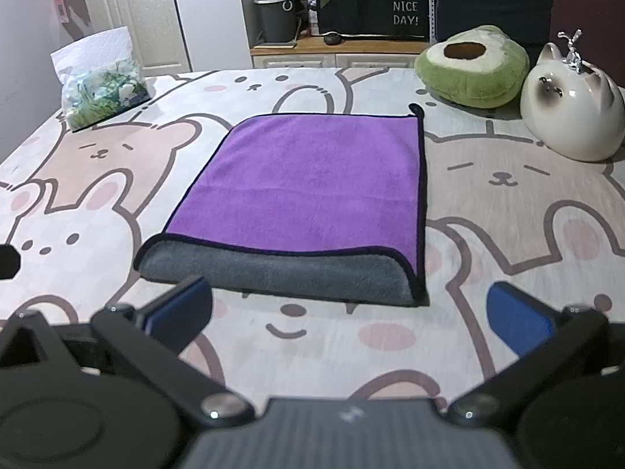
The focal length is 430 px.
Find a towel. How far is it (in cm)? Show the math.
Position in the image: (302, 191)
Endpoints: (175, 207), (427, 205)
Size in the image = sqrt((427 - 175)**2 + (207 - 205)**2) = 252 px
Real size ~ 29.6 cm
Depth = focal length * real size / size in the image = 430 * 29.6 / 252 = 50.5 cm
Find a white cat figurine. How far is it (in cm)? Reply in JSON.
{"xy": [575, 108], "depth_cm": 48.1}
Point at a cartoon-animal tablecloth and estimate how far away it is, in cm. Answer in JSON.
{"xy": [552, 231], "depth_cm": 42.2}
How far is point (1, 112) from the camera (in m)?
0.857
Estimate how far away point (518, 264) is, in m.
0.392
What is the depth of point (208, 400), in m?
0.057
